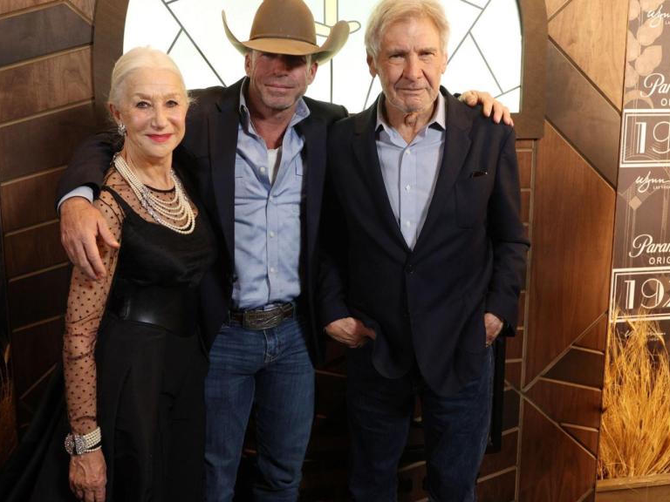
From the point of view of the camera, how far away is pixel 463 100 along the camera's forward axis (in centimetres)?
199

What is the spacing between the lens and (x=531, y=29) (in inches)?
94.4

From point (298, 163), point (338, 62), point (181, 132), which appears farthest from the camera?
point (338, 62)

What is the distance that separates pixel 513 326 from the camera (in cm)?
193

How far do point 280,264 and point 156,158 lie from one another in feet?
1.63

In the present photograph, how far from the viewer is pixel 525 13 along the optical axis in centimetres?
239

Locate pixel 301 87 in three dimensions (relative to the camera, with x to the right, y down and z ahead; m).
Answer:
(-0.10, -0.48, 1.88)

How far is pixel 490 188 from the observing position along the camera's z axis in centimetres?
188

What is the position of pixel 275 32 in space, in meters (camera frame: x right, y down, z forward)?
(-0.18, -0.64, 1.89)

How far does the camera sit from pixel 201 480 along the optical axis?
1.77 m

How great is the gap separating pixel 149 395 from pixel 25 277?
930mm

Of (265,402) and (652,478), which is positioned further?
(652,478)

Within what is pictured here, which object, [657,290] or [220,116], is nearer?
[220,116]

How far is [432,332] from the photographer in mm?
1837

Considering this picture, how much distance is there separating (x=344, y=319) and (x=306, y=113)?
0.63 meters

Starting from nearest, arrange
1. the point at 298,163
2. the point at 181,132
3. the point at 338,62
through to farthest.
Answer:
the point at 181,132, the point at 298,163, the point at 338,62

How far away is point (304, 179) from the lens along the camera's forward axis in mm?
1945

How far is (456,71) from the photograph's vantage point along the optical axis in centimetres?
248

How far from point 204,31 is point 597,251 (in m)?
1.72

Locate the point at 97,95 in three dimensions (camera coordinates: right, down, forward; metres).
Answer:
(-0.79, -0.52, 2.14)

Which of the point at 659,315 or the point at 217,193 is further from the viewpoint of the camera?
the point at 659,315

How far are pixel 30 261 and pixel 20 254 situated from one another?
39 millimetres

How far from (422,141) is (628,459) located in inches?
75.4
